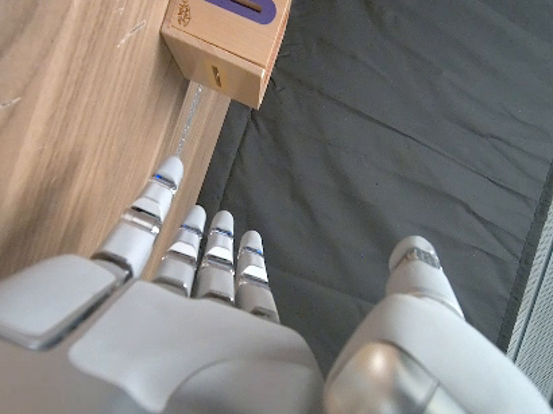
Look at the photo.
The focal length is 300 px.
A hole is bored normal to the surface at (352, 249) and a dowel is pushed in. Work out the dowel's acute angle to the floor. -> ~4°
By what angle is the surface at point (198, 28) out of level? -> ~88°
